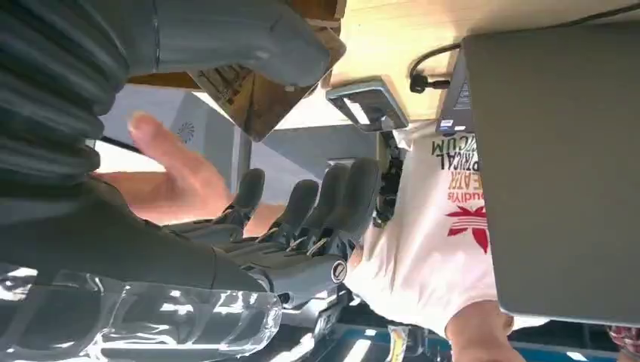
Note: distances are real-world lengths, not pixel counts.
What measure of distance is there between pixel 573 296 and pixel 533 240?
0.04 meters

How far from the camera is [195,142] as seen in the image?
1231 mm

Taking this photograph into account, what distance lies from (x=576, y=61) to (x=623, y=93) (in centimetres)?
4.6

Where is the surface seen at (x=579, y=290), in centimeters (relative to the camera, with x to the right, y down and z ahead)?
(14.9, 6.2, 18.6)

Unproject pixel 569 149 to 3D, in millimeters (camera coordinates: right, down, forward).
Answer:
(179, -25, 233)

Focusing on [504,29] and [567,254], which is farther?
[504,29]

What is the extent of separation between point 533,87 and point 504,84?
0.02m

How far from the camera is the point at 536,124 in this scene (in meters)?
0.25

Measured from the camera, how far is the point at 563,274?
0.19 m

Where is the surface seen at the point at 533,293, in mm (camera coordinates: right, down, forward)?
(126, 65, 191)

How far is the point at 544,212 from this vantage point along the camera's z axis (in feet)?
0.70

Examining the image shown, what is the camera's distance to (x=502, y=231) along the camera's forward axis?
8.41 inches

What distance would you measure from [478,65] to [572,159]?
0.12 m

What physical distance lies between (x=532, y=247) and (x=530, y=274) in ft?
0.06

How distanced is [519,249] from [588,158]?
3.45 inches

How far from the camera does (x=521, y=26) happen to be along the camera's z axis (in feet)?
0.99

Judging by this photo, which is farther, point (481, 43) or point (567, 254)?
point (481, 43)

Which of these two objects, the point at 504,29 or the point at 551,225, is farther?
the point at 504,29

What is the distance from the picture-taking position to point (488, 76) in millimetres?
284

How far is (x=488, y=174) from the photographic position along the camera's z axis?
9.33 inches

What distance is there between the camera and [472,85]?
0.28 m
